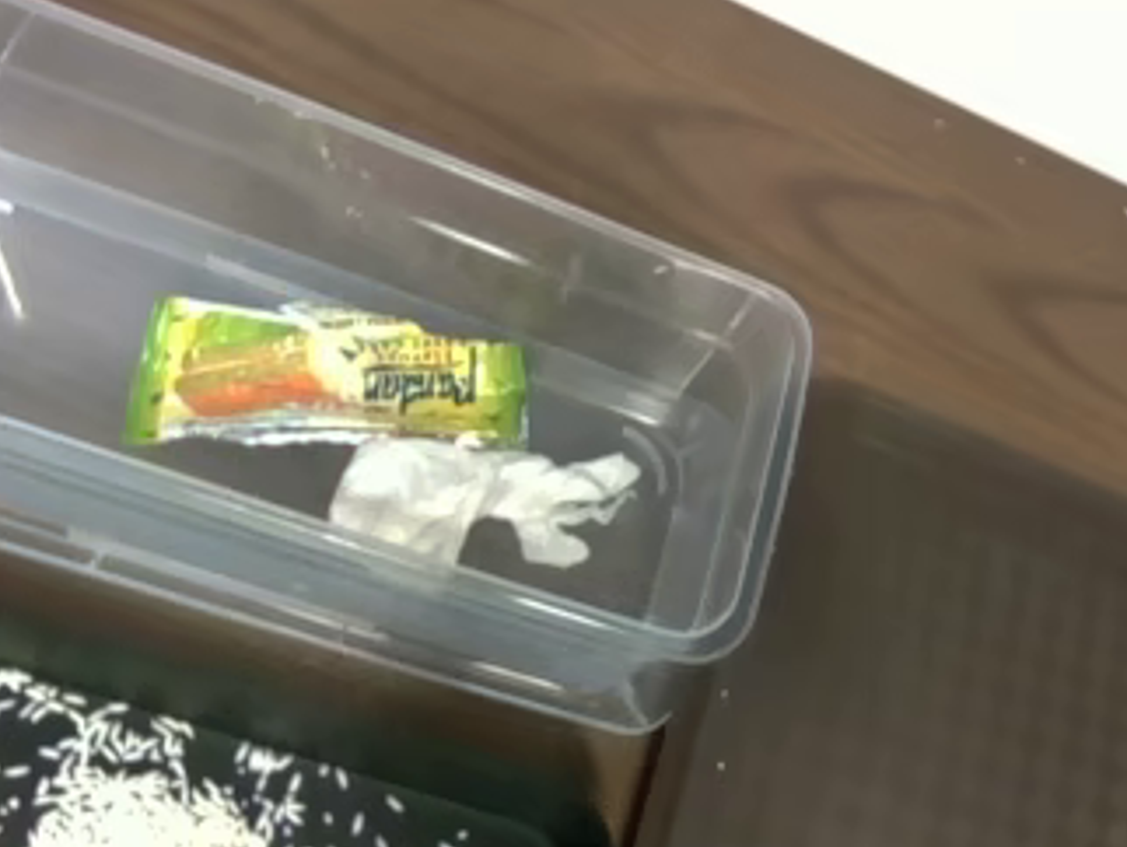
Q1. What distance separates the snack wrapper at (309, 372) from the camera? Reply in plain English.
A1. I'd say 409 millimetres.

Q2. How wide is the snack wrapper at (309, 372) from the gripper's point of view? Reply in plain English.
A2. Just about 49 millimetres.

Q3. Quick question, how long is the snack wrapper at (309, 372)? Reply in plain English.
A3. About 132 millimetres, I think.

